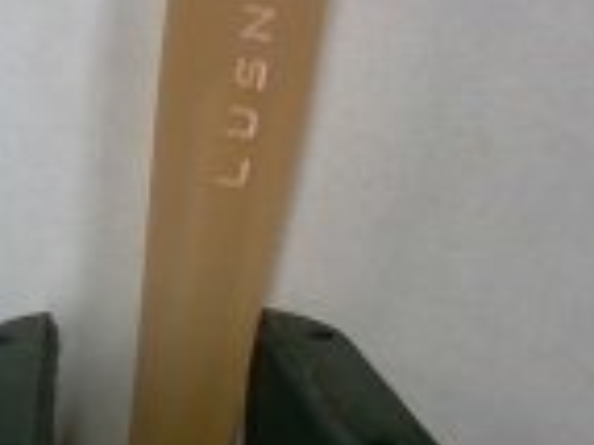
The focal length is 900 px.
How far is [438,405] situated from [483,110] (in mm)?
38

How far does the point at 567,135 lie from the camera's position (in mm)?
126

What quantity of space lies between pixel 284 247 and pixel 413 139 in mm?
21

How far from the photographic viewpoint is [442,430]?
0.381 ft

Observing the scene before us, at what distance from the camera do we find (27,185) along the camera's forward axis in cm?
10.9

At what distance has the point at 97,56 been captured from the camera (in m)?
0.114

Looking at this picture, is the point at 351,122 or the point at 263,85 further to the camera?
the point at 351,122

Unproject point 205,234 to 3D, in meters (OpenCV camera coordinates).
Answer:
(-0.009, 0.001, 0.091)

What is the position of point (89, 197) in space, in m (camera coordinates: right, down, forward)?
(-0.026, -0.003, 0.111)

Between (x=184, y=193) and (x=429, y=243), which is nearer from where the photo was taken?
(x=184, y=193)

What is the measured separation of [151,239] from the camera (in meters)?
0.092

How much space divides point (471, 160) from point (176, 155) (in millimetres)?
45

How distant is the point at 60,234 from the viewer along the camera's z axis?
0.109 m

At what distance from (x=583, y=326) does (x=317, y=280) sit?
3.4 cm

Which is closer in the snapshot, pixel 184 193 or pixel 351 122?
pixel 184 193

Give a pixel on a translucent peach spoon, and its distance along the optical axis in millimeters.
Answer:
[238,139], 92 millimeters

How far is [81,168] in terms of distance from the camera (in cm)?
11.1

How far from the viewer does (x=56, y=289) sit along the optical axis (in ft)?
0.354
